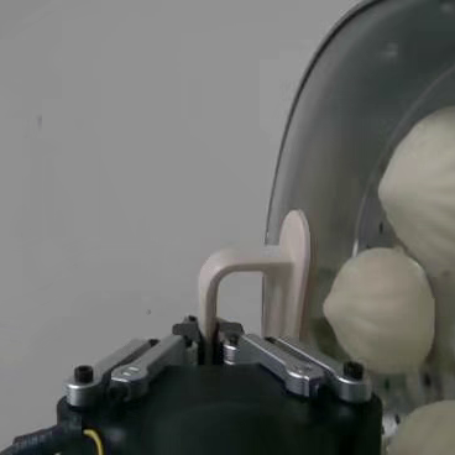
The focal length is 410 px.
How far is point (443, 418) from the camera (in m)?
0.184
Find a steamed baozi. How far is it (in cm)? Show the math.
Position in the image: (380, 301)
Opposite edges: (378, 249), (378, 371)
Apparent span = 371 - 249 = 122 px
True span ~ 7.4 cm
Distance from the camera = focal length * true span / apparent span = 410 * 7.4 / 122 = 24.9 cm
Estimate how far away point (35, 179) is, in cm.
48.2
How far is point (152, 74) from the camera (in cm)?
46.7
